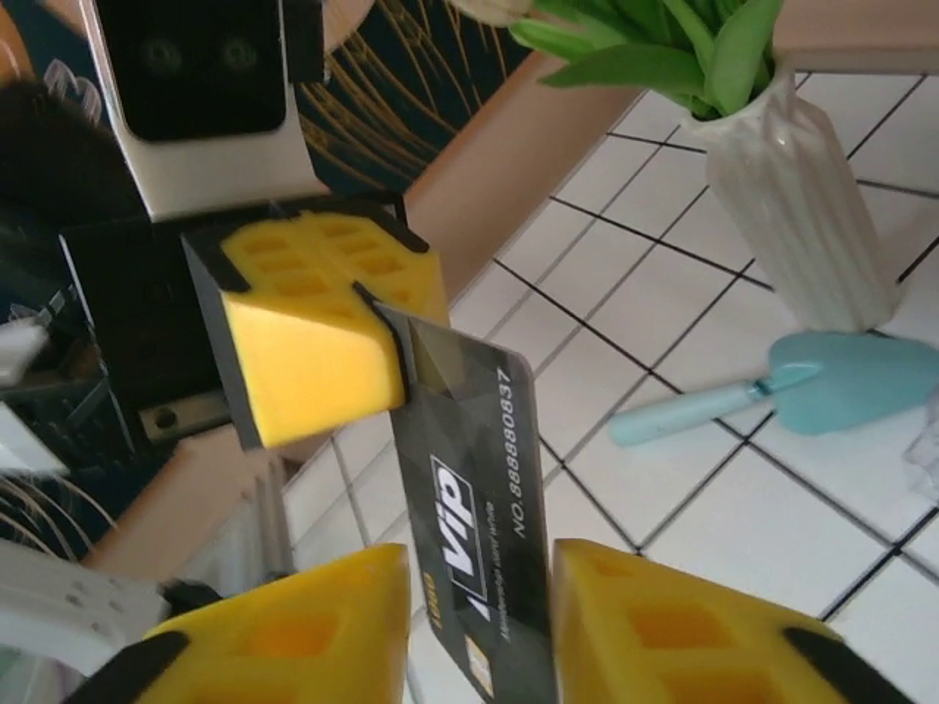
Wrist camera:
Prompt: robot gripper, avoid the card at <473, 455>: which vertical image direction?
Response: down

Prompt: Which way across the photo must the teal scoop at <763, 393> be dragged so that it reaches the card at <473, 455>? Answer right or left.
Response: left

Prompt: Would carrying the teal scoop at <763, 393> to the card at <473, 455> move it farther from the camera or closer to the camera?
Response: closer

